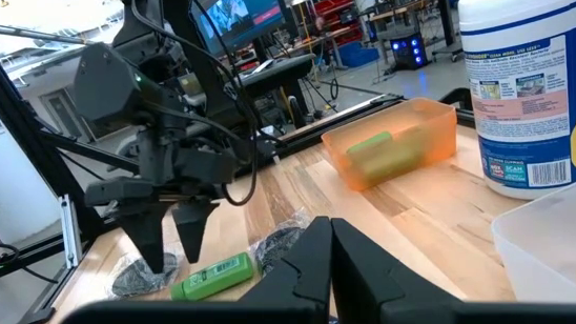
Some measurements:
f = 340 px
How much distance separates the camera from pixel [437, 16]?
It's 175.5 inches away.
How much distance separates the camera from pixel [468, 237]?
It's 13.2 inches away.
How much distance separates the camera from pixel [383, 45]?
It's 171.3 inches away.
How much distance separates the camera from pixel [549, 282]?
It's 7.9 inches away.
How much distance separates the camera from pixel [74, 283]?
It's 22.2 inches away.
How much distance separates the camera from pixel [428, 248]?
It's 13.4 inches away.
